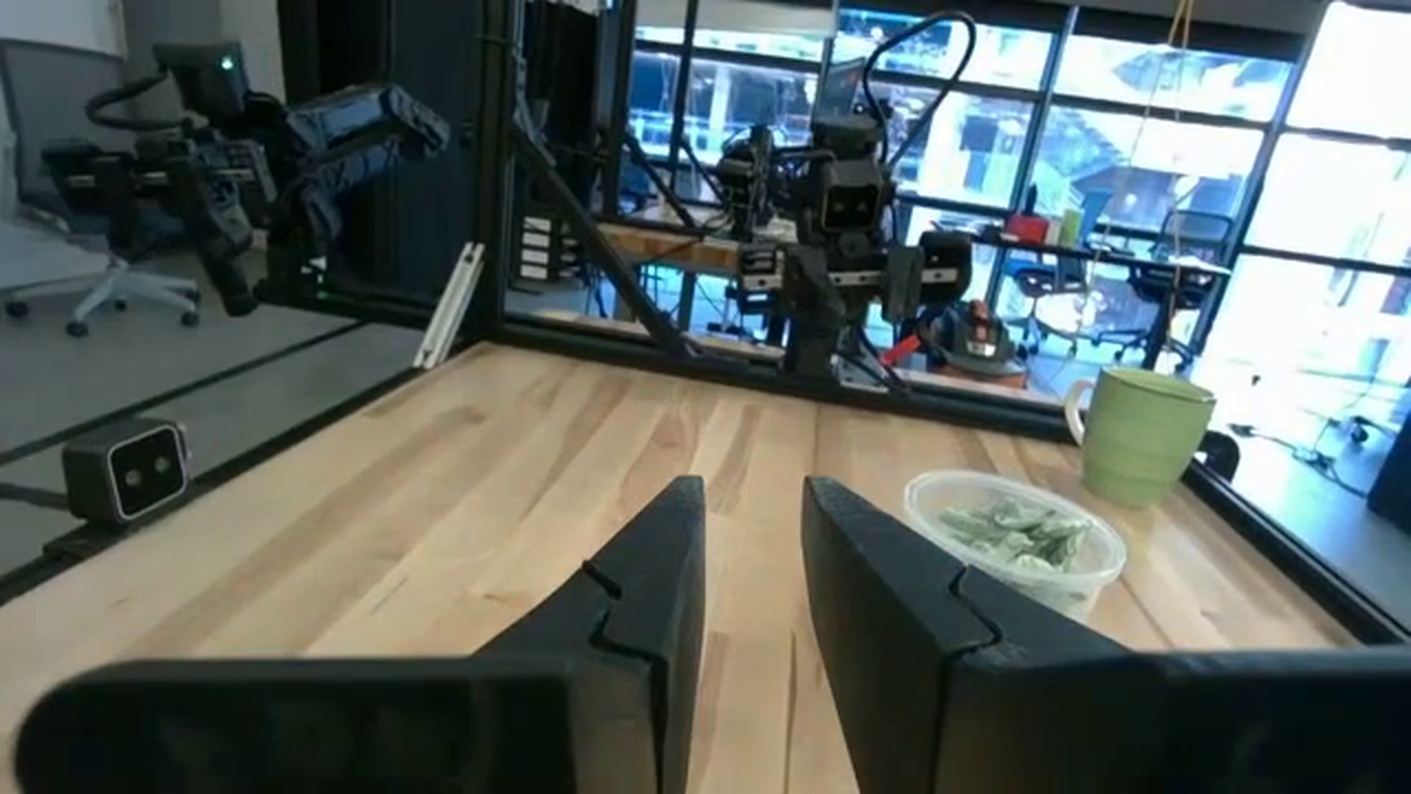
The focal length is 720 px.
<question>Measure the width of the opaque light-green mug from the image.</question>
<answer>Approx. 4.5 in</answer>
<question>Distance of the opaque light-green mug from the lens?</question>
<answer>Approx. 22.8 in</answer>
